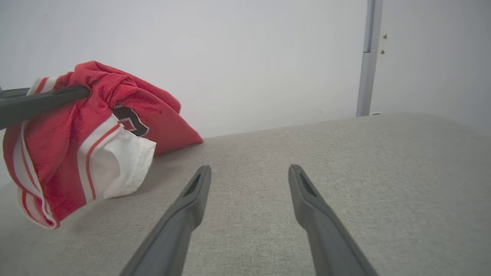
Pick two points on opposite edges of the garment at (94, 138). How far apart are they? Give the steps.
True size ~ 17.3 cm
Edge pixels: (64, 74), (122, 195)
Size in the image = sqrt((122 - 64)**2 + (195 - 74)**2) = 134 px
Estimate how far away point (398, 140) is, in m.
0.29
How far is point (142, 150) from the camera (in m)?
0.26
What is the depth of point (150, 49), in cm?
50.2
